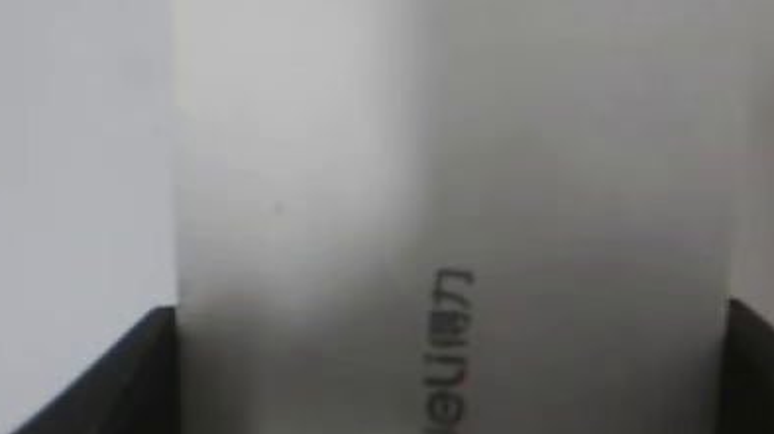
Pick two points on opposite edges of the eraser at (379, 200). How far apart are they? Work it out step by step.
Actual size ≈ 6.1 cm
Edges: (177, 200), (731, 200)
Size in the image = 731 - 177 = 554 px
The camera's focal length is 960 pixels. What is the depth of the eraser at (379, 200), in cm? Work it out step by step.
Distance from the camera = focal length × actual size / size in the image = 960 × 6.1 / 554 = 10.6 cm
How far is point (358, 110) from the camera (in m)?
0.102
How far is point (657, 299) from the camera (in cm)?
10.6
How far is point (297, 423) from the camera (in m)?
0.105
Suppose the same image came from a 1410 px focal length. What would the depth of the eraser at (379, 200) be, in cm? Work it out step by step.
Distance from the camera = focal length × actual size / size in the image = 1410 × 6.1 / 554 = 15.5 cm
